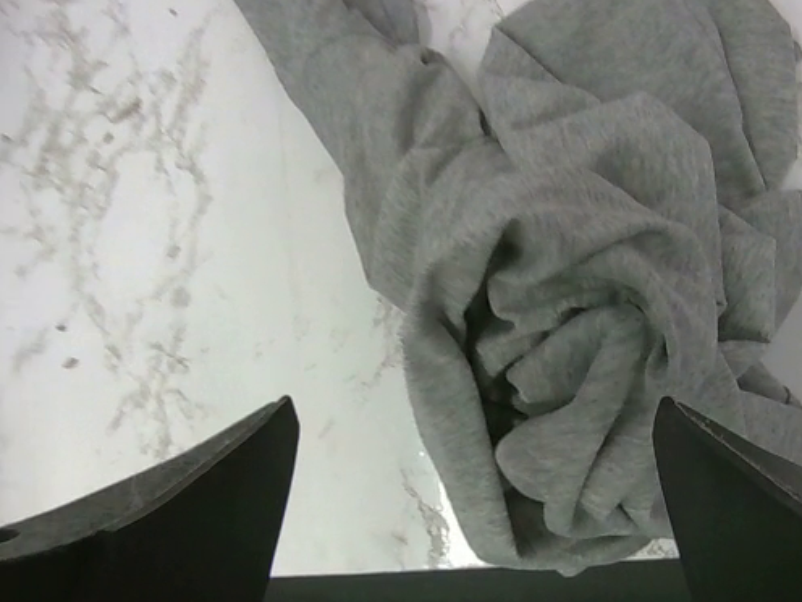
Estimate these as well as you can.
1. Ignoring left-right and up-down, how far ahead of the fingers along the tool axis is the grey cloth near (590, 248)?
approx. 57 mm
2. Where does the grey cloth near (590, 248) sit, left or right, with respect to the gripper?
right
